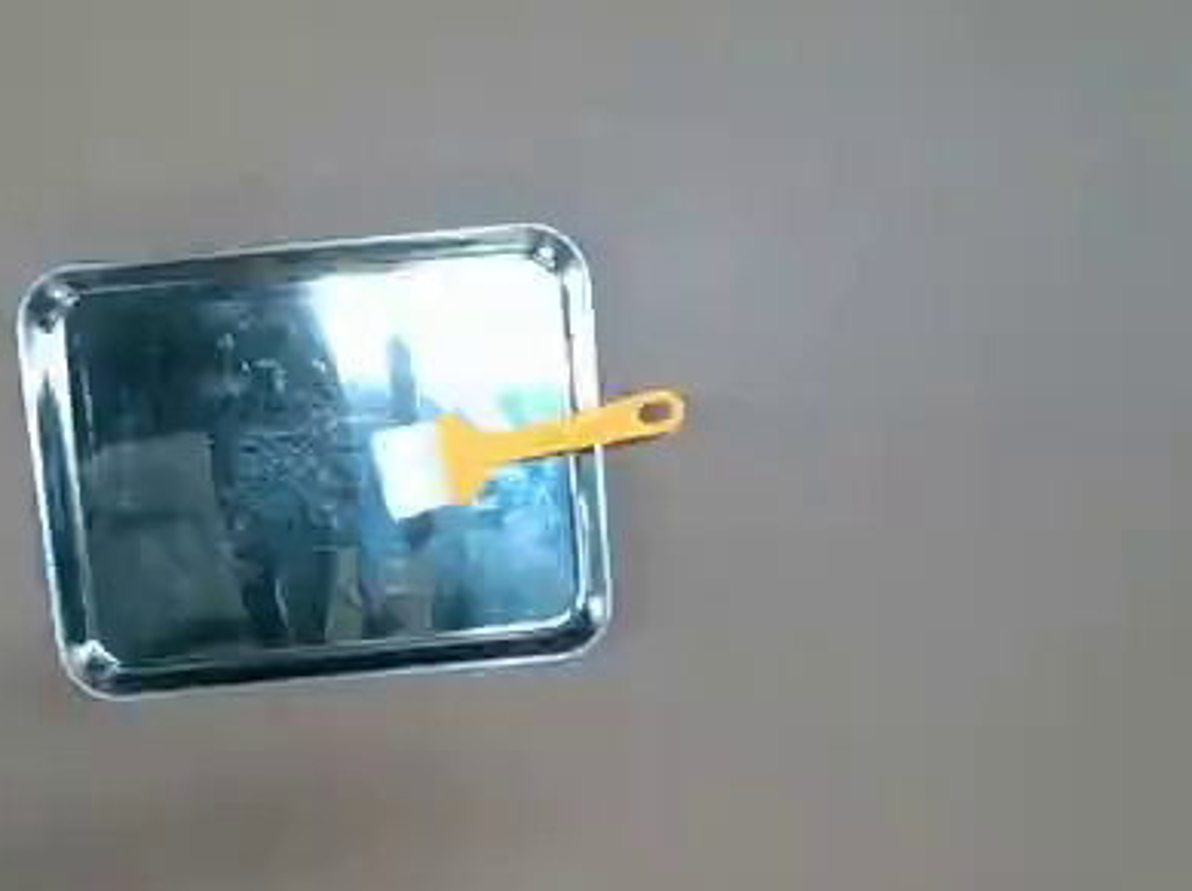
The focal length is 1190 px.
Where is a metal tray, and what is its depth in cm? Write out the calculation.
Pixel: (99, 626)
Edges: (298, 246), (333, 671)
Apparent span = sqrt((333 - 298)**2 + (671 - 246)**2) = 426 px
Physical span ~ 20.4 cm
Distance = focal length * physical span / apparent span = 1190 * 20.4 / 426 = 57.0 cm
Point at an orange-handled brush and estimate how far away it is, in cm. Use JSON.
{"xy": [510, 442], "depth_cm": 56.6}
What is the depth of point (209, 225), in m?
0.562
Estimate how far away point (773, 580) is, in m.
0.587
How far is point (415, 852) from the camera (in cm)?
59.9
